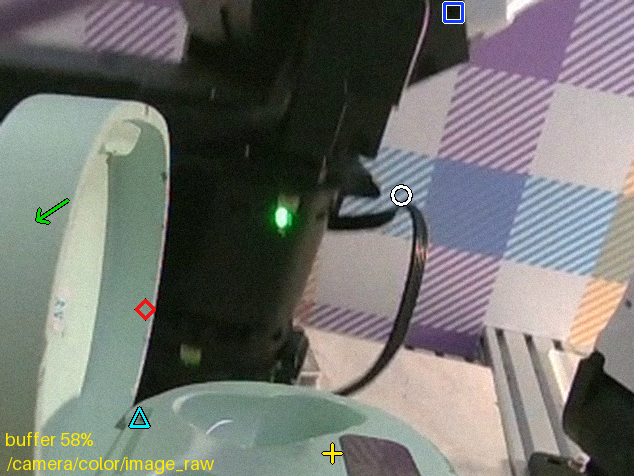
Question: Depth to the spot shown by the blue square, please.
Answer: around 0.22 meters

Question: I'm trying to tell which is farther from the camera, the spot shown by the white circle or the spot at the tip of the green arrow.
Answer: the spot shown by the white circle

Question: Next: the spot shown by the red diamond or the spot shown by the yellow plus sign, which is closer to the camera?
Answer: the spot shown by the yellow plus sign

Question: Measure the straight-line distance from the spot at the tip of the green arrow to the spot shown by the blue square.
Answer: around 0.18 meters

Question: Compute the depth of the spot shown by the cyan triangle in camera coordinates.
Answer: around 0.09 meters

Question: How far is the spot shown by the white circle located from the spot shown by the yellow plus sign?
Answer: around 0.67 meters

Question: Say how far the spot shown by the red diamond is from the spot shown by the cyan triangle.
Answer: around 0.02 meters

